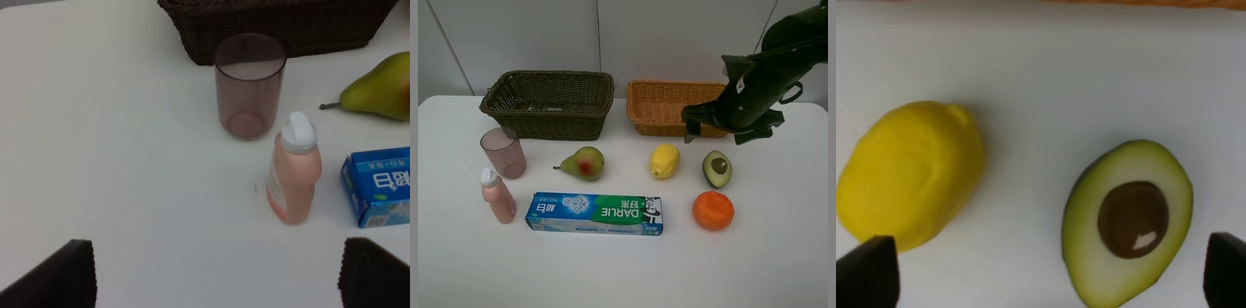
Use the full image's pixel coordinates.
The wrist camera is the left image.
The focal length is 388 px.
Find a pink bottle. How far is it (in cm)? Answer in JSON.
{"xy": [293, 170], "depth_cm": 25.5}
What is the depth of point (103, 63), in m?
0.425
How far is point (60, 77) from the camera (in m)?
0.415
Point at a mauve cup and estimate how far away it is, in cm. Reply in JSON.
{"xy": [250, 86], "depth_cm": 29.6}
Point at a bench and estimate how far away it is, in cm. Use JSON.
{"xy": [116, 160], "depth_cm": 35.1}
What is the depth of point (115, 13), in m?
0.476
